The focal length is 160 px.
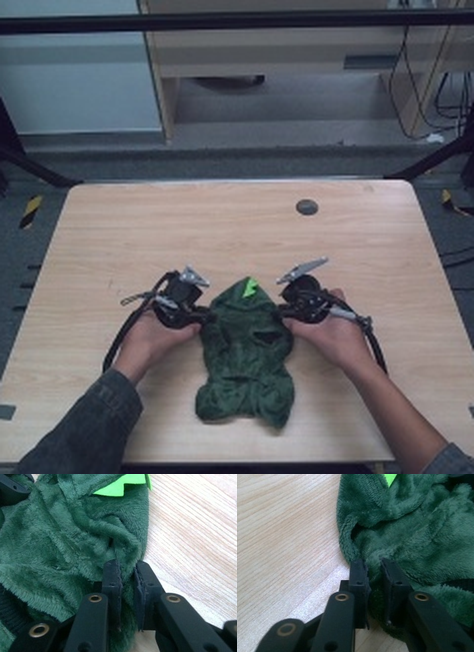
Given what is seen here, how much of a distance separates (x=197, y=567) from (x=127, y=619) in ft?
0.207

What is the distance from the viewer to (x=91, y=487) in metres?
0.110

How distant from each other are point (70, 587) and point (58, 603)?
0.010 m

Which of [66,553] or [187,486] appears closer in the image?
[66,553]

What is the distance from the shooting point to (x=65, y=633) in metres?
0.061

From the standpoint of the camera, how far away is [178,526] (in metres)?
0.126

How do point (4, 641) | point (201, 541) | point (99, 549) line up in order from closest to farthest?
point (4, 641)
point (99, 549)
point (201, 541)

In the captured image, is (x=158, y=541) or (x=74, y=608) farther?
(x=158, y=541)

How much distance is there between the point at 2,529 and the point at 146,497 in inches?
3.75

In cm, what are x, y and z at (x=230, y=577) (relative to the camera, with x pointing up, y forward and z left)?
(-1.0, 11.0, -7.5)

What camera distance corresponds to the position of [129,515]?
0.103m

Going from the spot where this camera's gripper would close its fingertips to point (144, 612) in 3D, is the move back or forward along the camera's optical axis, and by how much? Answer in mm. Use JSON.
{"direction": "back", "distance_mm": 35}

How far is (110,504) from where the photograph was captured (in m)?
0.108

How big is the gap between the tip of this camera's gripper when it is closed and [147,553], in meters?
0.024

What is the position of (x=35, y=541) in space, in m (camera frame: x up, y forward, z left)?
(0.012, 0.092, 0.049)

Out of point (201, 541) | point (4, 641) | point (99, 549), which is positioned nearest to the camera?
point (4, 641)

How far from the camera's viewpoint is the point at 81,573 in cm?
8.9

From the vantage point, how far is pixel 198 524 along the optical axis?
0.125 metres

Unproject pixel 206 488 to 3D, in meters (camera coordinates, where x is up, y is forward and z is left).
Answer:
(0.062, 0.136, -0.072)

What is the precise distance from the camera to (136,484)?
11.6 centimetres

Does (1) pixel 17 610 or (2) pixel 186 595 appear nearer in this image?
(1) pixel 17 610

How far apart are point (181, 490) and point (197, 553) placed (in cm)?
5.8

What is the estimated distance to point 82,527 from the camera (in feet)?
0.336

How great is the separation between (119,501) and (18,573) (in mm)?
77

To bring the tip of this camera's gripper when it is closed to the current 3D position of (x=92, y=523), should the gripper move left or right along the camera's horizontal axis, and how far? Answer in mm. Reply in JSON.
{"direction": "left", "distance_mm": 20}

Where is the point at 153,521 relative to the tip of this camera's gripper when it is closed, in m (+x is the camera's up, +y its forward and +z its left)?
(0.042, 0.016, -0.024)

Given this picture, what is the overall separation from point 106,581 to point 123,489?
2.57 inches
